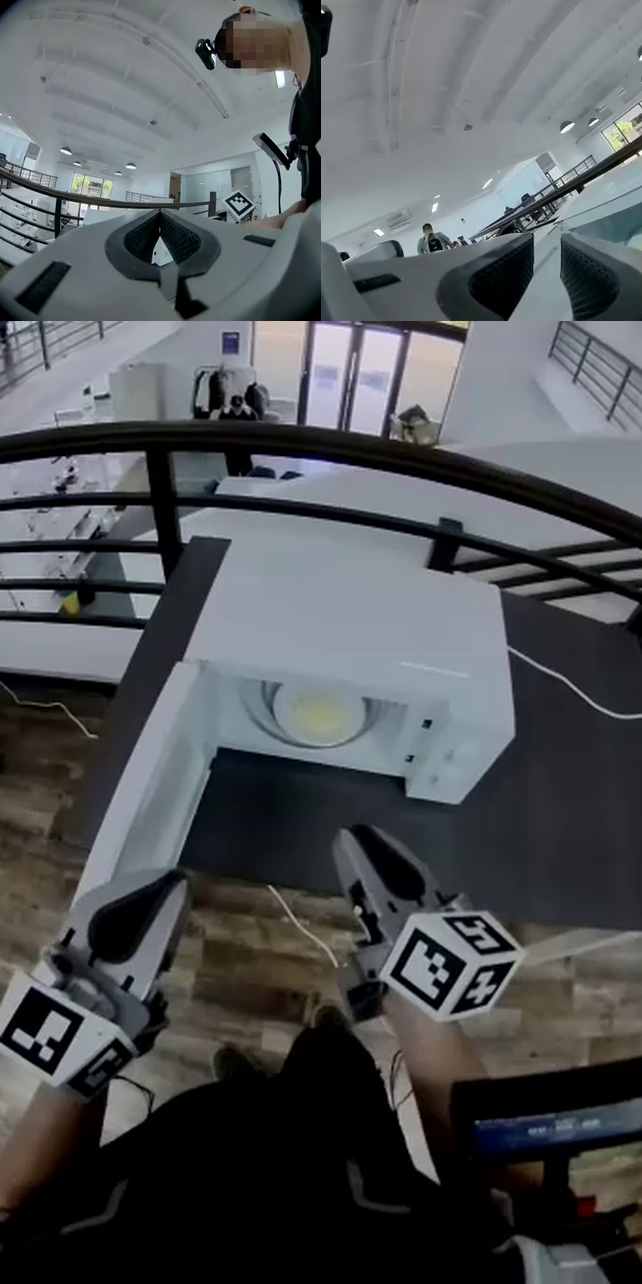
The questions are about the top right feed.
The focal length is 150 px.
<question>distance from camera to the point at (515,120)?
a. 5.54 meters
b. 3.10 meters</question>
<answer>a</answer>
<question>The point at (489,113) or the point at (414,61): which one is farther away from the camera?
a. the point at (489,113)
b. the point at (414,61)</question>
<answer>a</answer>
<question>What's the z-distance of the point at (407,115) from the camera?
a. 1.61 meters
b. 3.49 meters</question>
<answer>b</answer>
<question>i need the depth for the point at (443,119)
a. 2.08 meters
b. 4.20 meters</question>
<answer>b</answer>
<question>Say the depth of the point at (620,39).
a. 1.33 meters
b. 5.68 meters
c. 0.64 meters
d. 2.75 meters</question>
<answer>d</answer>
